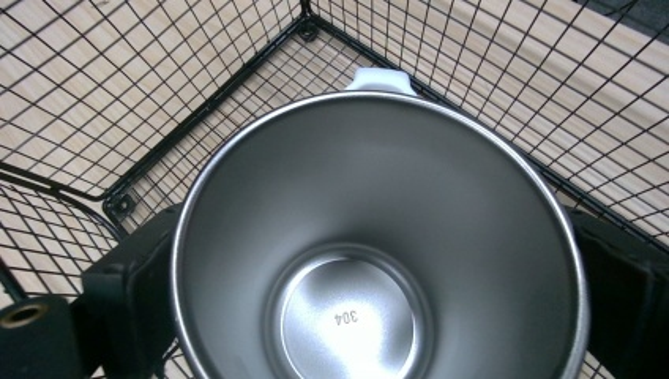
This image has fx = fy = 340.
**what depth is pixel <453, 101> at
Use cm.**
23 centimeters

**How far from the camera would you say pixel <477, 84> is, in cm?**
23 centimeters

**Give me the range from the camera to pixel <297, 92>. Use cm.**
24 centimeters

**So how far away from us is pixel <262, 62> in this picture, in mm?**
255 millimeters

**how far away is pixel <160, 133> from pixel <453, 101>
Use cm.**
20 centimeters

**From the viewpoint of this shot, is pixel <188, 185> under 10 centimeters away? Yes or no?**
no

